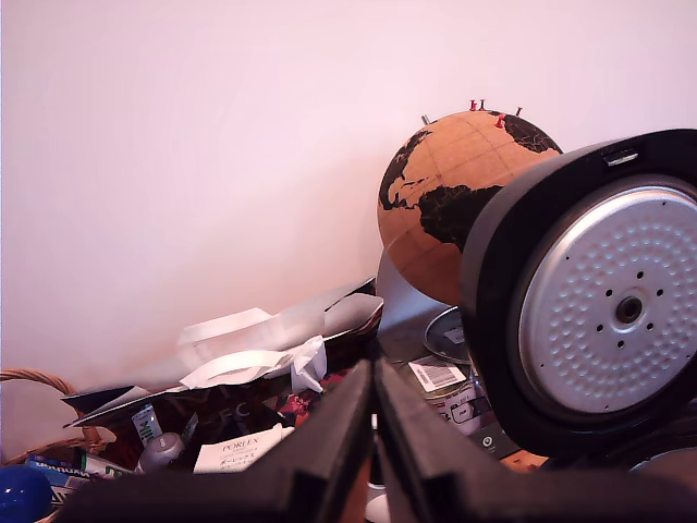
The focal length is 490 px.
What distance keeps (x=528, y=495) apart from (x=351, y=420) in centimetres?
4.8

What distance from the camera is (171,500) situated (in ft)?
0.180

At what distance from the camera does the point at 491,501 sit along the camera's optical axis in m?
0.053

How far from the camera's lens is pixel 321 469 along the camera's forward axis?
0.079m

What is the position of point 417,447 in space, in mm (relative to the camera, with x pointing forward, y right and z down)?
(86, 11, 33)

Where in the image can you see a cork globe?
[440,202]

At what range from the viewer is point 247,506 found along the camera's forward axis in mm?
54

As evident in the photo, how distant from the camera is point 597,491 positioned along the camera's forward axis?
5.4cm

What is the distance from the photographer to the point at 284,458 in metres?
0.083

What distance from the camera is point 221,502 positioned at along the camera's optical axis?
2.14 inches

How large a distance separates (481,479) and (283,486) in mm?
23

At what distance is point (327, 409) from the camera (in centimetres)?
10.1

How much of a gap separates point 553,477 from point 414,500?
30mm

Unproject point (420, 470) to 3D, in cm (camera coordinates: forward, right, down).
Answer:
(7.8, 1.1, 3.3)
